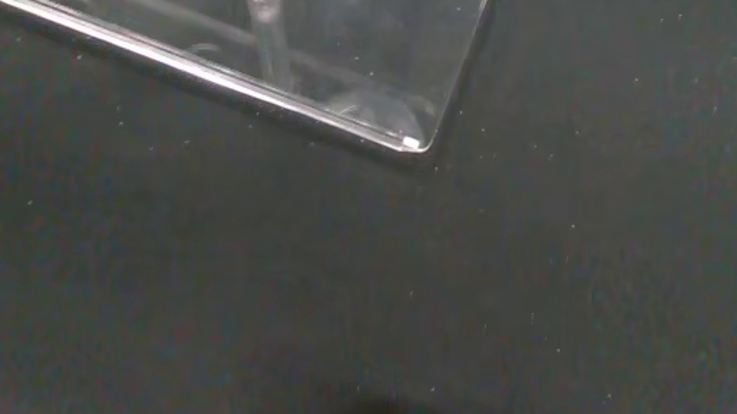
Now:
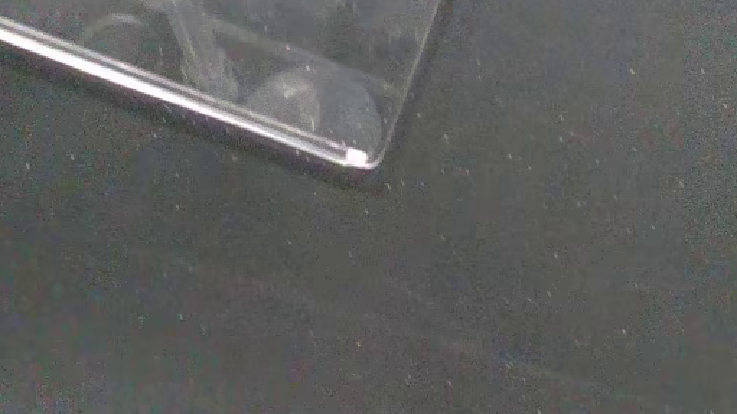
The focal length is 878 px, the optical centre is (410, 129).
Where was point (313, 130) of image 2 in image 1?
[375, 124]
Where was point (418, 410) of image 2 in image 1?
[460, 349]
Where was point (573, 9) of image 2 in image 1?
[588, 29]
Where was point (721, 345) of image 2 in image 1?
[712, 304]
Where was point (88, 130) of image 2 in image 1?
[197, 122]
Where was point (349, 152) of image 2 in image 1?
[405, 139]
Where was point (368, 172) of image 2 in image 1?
[420, 156]
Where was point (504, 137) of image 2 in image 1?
[530, 132]
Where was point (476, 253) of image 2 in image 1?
[508, 224]
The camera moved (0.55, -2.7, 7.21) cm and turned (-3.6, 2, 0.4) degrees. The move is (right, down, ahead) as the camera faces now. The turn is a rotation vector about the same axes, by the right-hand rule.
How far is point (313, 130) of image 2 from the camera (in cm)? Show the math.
Same point in image 1: (375, 124)
Lens distortion: small
Without the rotation = (375, 124) rotated by (3.6, -2, -0.4) degrees = (344, 69)
Parallax in y = 69 - 130 = -61 px
Pixels from centre = 69 - 129 = -60 px
Depth = (focal length · move down - pixels from centre · move ahead) / parallax = (878 · (-2.7) - (-60) · 7.21) / (-61) = (-2370.6 - (-432.6)) / (-61) = -1938 / (-61) = 31.8 cm
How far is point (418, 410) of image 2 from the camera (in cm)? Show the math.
Same point in image 1: (460, 349)
Lens distortion: small
Without the rotation = (460, 349) rotated by (3.6, -2, -0.4) degrees = (430, 291)
Parallax in y = 291 - 410 = -119 px
Pixels from centre = 291 - 129 = 162 px
Depth = (focal length · move down - pixels from centre · move ahead) / parallax = (878 · (-2.7) - 162 · 7.21) / (-119) = (-2370.6 - 1168.02) / (-119) = -3538.62 / (-119) = 29.7 cm
